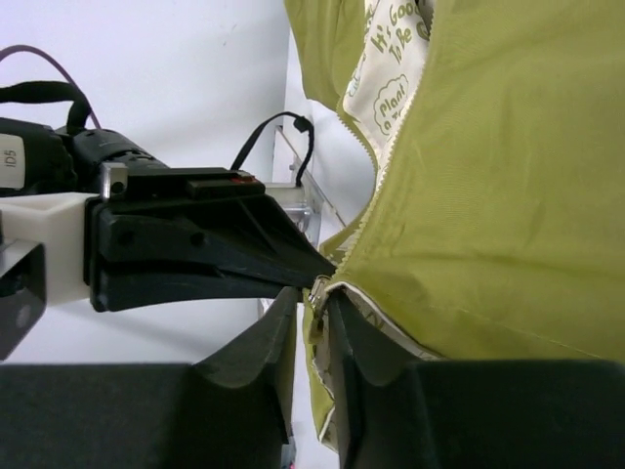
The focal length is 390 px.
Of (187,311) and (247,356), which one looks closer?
(247,356)

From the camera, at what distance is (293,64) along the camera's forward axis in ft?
2.416

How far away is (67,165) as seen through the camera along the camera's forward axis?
0.232m

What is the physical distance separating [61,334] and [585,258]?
1282 mm

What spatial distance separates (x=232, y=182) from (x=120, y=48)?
2.366ft

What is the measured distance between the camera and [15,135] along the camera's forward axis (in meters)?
0.210

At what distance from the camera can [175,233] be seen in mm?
185

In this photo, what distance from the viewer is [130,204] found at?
0.610ft

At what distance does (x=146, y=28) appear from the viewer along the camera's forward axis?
75.1 centimetres

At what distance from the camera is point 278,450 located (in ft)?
0.237

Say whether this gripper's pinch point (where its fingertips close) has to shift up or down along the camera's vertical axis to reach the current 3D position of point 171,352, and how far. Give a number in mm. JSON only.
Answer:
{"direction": "down", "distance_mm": 334}

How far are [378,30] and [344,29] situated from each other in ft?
0.497

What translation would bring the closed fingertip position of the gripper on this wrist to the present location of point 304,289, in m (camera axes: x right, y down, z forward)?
(-0.005, 0.005, 0.052)

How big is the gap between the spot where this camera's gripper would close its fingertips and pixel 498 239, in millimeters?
82

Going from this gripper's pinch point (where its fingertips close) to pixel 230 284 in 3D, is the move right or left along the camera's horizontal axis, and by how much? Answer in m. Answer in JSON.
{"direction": "left", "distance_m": 0.044}

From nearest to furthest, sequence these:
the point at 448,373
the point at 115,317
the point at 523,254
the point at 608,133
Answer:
the point at 448,373, the point at 608,133, the point at 523,254, the point at 115,317

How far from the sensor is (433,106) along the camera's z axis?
190 mm

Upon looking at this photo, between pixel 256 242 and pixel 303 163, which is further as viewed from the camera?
pixel 303 163

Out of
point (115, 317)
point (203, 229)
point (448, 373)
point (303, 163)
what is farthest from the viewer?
point (115, 317)

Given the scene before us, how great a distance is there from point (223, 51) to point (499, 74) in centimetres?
76.6

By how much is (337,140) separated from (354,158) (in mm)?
67

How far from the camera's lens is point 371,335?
0.095 meters

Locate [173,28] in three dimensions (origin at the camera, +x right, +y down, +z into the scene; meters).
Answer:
(-0.293, -0.421, 0.762)

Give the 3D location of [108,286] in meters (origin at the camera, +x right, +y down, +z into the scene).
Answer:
(-0.102, 0.023, 0.185)

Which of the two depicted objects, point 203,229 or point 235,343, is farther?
point 203,229

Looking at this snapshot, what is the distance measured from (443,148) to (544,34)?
0.058 meters

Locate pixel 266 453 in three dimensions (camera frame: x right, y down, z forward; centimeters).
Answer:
(-0.9, 3.6, 6.4)
